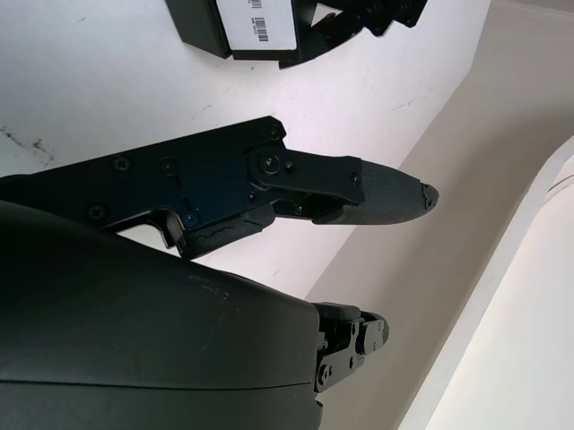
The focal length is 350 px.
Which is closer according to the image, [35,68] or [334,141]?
[35,68]

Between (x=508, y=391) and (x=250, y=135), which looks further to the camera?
(x=508, y=391)

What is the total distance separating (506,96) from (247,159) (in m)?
0.984

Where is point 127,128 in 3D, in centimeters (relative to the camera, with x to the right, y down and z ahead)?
(-10.1, -5.3, 21.2)

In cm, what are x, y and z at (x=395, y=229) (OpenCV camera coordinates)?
(22.0, 3.0, 76.8)

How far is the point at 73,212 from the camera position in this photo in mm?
70

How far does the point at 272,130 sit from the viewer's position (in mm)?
92

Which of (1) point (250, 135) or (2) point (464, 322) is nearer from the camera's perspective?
(1) point (250, 135)

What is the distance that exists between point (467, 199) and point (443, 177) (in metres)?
0.073

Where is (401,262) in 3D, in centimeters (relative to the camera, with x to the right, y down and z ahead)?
(22.8, 10.0, 75.2)

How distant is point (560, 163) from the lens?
0.712 m

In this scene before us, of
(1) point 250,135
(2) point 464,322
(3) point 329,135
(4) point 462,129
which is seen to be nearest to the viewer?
(1) point 250,135

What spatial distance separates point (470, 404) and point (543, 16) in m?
0.940

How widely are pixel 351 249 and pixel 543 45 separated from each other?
72.4 centimetres

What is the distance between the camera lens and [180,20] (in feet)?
0.643

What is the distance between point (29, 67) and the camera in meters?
0.159

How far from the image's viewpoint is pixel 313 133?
0.396 m

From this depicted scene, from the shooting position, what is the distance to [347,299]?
72.0 cm

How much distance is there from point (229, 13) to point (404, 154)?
646 millimetres

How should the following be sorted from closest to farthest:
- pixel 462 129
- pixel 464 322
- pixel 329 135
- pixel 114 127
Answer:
pixel 114 127
pixel 329 135
pixel 464 322
pixel 462 129

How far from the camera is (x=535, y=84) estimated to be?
2.838 feet

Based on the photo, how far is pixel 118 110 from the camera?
0.202 metres

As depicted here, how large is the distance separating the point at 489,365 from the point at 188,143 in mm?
742
